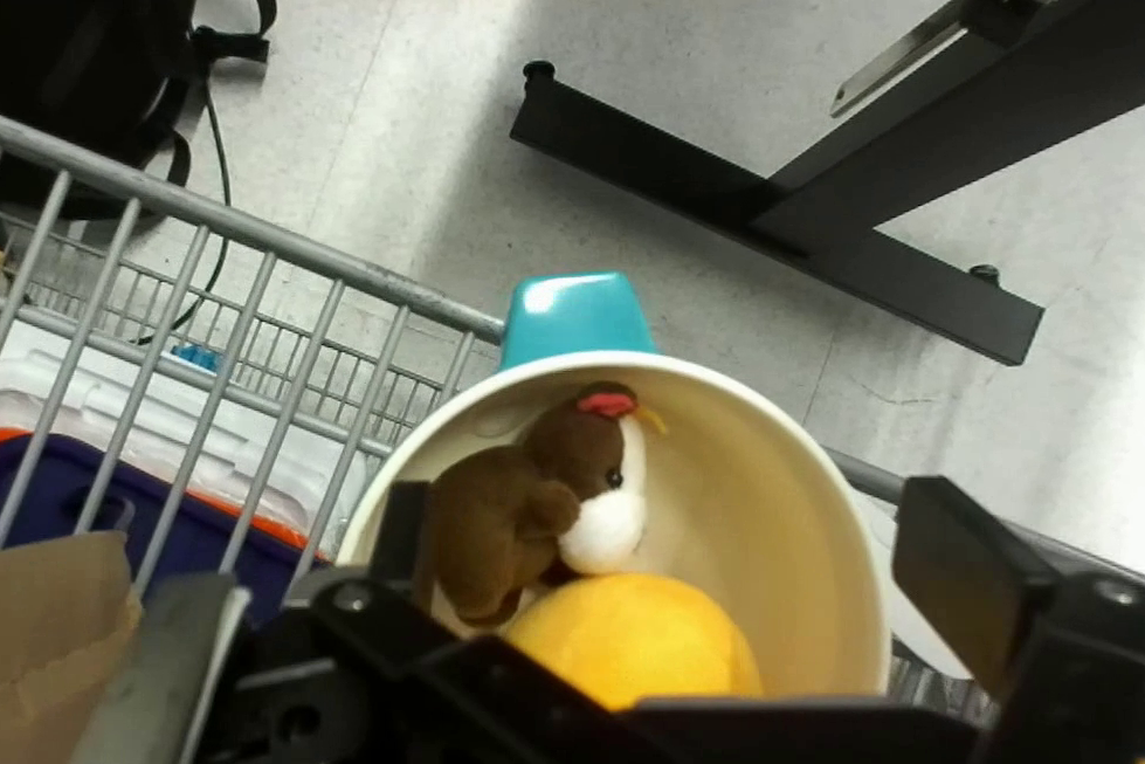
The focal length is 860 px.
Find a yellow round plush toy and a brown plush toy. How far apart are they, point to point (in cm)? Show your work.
Yellow round plush toy: pixel (627, 633), depth ≈ 19.4 cm
Brown plush toy: pixel (533, 501), depth ≈ 19.7 cm
Gap in the image plane ≈ 3.6 cm
Depth gap = 19.7 - 19.4 = 0.3 cm
Distance = √(gap in the image plane² + depth gap²) = √(3.6² + 0.3²) = 3.6 cm
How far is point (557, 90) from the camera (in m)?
0.89
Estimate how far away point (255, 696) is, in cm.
10.6
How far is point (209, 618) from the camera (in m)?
0.11
